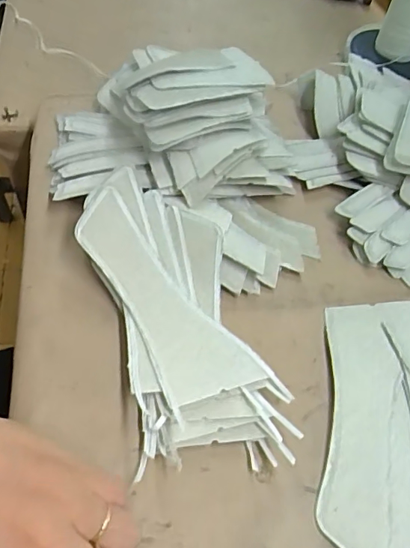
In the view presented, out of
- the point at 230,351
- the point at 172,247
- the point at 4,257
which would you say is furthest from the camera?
the point at 4,257

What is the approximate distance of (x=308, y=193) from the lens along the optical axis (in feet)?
1.35

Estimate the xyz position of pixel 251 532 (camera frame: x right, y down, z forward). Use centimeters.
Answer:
(2.5, 14.0, 28.2)

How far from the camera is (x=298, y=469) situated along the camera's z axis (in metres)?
0.30

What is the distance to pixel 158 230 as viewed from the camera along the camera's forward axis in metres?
0.34

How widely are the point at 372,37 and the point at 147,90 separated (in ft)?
1.13

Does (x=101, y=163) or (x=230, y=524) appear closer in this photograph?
(x=230, y=524)

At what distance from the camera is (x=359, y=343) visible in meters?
0.33

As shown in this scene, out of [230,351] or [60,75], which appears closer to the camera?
[230,351]

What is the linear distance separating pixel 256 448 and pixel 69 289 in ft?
0.53

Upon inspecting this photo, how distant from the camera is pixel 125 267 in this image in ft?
1.09

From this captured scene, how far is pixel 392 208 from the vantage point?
386mm

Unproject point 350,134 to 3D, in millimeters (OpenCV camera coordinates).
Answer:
(124, -119, 411)

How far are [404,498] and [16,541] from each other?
0.21 m

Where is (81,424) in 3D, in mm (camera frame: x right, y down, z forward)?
(-73, 89, 301)

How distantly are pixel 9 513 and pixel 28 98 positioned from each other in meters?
0.41

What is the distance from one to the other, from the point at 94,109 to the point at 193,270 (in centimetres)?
18.5

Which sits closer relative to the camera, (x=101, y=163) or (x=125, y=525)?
(x=125, y=525)

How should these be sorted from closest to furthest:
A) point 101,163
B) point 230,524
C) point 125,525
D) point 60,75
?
point 125,525 < point 230,524 < point 101,163 < point 60,75

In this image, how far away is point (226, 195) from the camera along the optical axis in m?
0.38

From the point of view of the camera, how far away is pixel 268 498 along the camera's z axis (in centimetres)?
29.1

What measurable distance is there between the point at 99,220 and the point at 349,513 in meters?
0.23

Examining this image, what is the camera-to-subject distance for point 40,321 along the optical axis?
335mm
